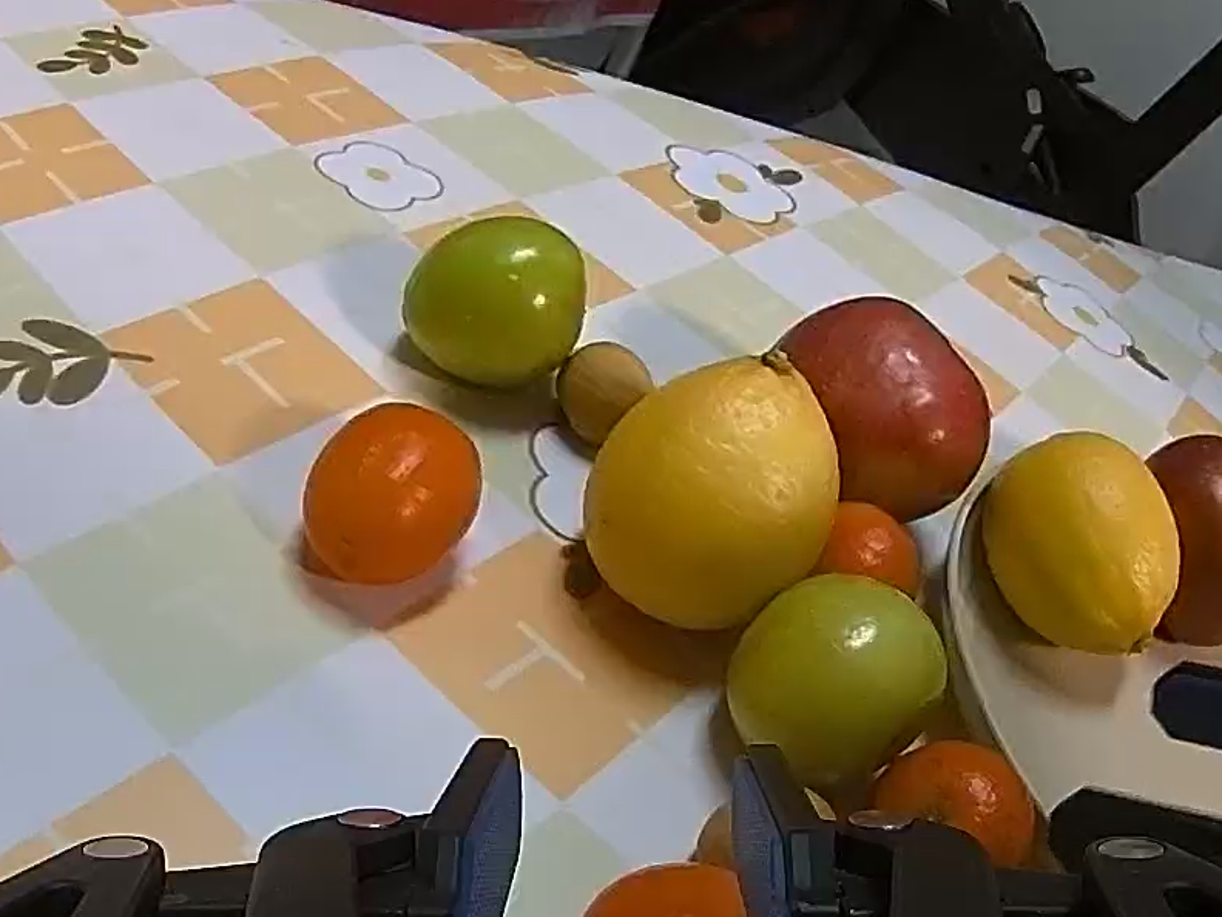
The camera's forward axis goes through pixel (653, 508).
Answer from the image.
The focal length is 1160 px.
### Suppose the camera sits at the origin with axes x right, y down, z forward. Where, in millimeters, is the tangerine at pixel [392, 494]?
-46, -1, 236

